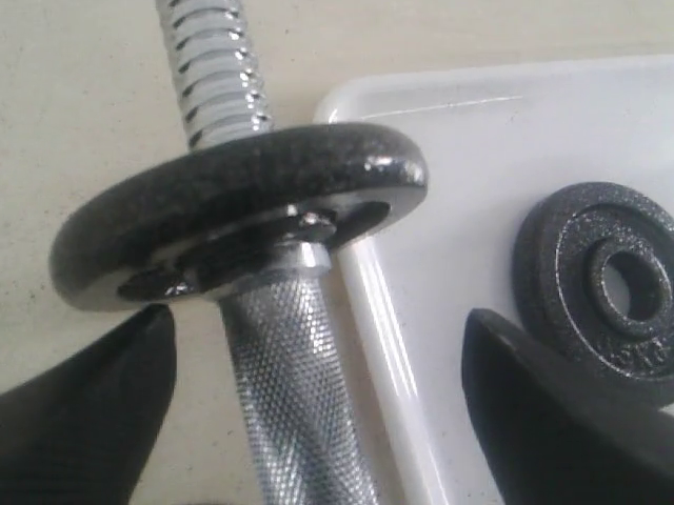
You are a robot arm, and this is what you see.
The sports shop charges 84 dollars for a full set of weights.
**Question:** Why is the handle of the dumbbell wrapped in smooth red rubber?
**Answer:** It isn't; it's bare, textured silver metal.

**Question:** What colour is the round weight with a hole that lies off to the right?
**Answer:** That round weight is black.

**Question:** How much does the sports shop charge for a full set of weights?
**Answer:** 84 dollars

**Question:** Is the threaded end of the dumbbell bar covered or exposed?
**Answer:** The threaded end is exposed, with its ridges in plain view.

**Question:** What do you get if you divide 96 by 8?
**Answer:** 12

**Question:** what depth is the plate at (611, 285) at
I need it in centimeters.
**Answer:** About 21.9 cm.

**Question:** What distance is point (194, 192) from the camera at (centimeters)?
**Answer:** About 9.0 cm.

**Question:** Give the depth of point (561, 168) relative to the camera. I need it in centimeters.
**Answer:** About 23.6 cm.

